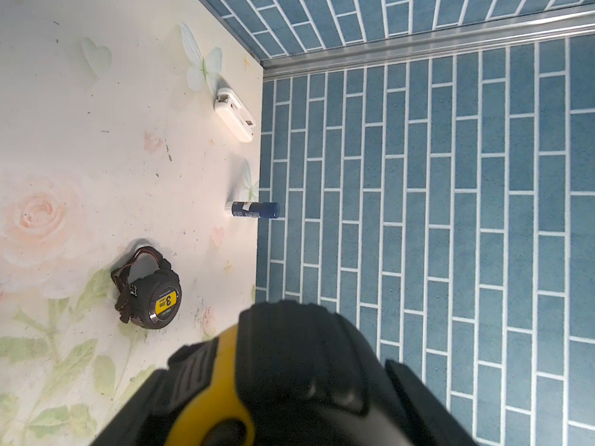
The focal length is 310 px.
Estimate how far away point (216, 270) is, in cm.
53.6
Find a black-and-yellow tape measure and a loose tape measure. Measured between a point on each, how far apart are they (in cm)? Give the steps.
Black-and-yellow tape measure: pixel (275, 377), depth ≈ 6.9 cm
Loose tape measure: pixel (150, 294), depth ≈ 33.9 cm
Difference in the image plane ≈ 15.3 cm
Depth difference = 33.9 - 6.9 = 27.0 cm
Total distance = √(difference in the image plane² + depth difference²) = √(15.3² + 27.0²) = 31.0 cm
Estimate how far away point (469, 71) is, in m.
0.560
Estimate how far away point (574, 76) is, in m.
0.508
